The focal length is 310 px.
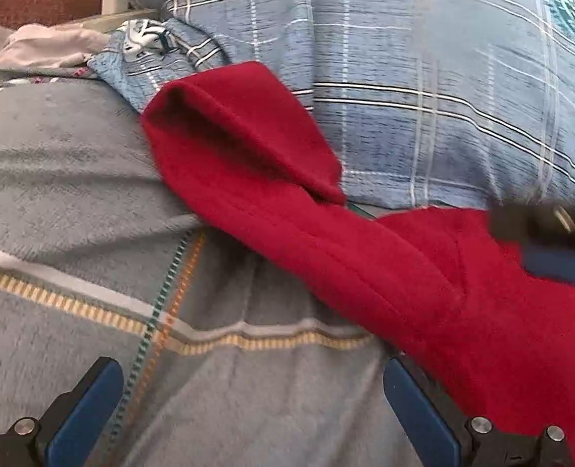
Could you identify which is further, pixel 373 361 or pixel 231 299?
pixel 231 299

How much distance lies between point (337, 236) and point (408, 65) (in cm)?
19.8

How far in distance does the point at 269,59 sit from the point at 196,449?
0.294 metres

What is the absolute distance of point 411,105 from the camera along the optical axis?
0.846ft

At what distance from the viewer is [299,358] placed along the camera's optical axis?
152mm

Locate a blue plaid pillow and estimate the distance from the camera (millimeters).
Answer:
(444, 64), 239 millimeters

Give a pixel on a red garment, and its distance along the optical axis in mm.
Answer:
(444,292), 157 mm

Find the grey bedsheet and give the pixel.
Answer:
(15, 220)

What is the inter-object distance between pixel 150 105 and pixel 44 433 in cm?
16.8

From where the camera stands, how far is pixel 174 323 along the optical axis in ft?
0.471

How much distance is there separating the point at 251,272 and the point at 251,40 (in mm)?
220

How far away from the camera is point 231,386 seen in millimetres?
139

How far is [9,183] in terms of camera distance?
0.102 metres

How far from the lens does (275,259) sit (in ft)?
0.512

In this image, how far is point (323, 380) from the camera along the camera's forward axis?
0.139m

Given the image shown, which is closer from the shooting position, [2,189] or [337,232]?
[2,189]

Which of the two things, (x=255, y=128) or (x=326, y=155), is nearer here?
(x=255, y=128)

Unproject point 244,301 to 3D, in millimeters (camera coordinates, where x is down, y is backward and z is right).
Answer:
(41, -186, -26)

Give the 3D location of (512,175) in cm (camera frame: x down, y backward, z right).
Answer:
(-6.5, -25.3, 22.9)

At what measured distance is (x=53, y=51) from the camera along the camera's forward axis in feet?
0.531
